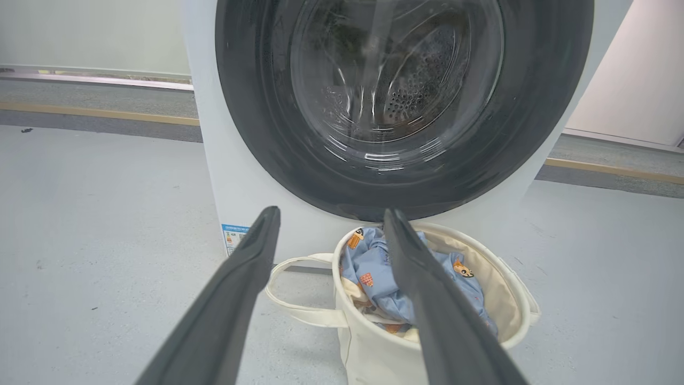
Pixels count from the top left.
Need depth of the spot at (402, 46) from the camera. Answer: About 16.1in
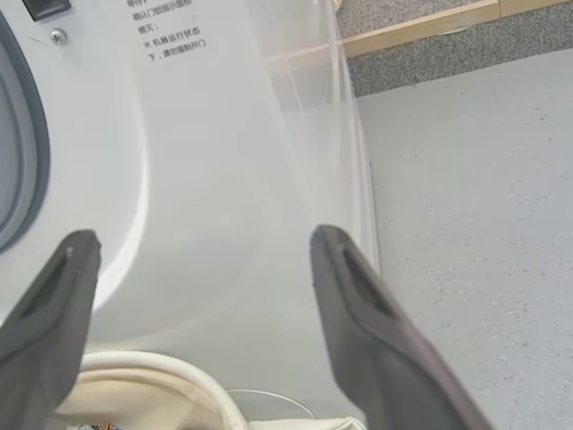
Need depth of the spot at (326, 426) from the camera. Answer: About 15.5in
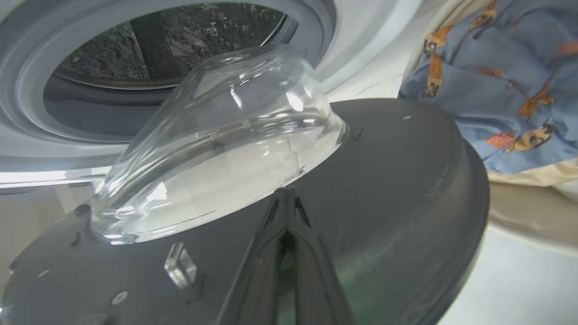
Need depth of the spot at (515, 61) from the camera. Answer: About 8.5in
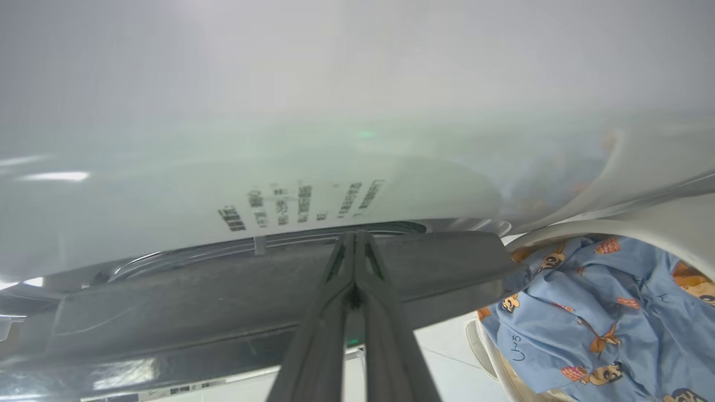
Need depth of the spot at (640, 355) from the camera. Answer: About 9.3in
